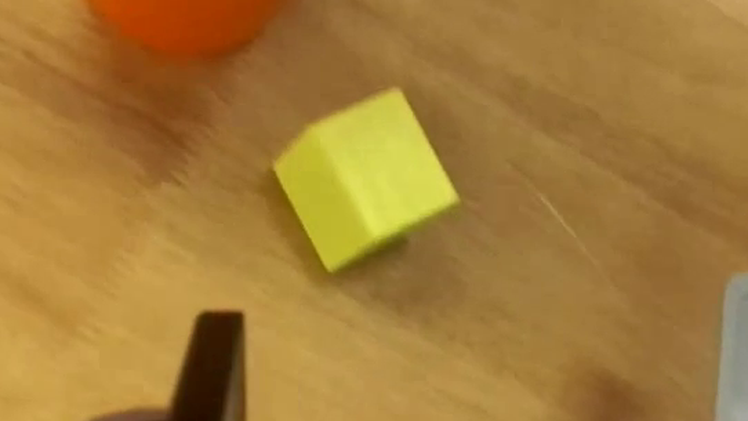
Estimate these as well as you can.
Edge to edge, the yellow-green block at x=359, y=169 spans 40 mm.
